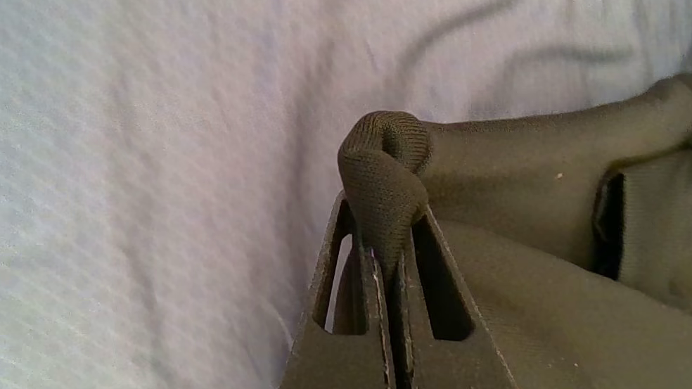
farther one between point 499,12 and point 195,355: point 499,12
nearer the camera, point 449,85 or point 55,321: point 55,321
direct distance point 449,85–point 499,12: 6.1 centimeters
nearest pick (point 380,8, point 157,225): point 157,225
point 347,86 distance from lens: 22.4 centimeters
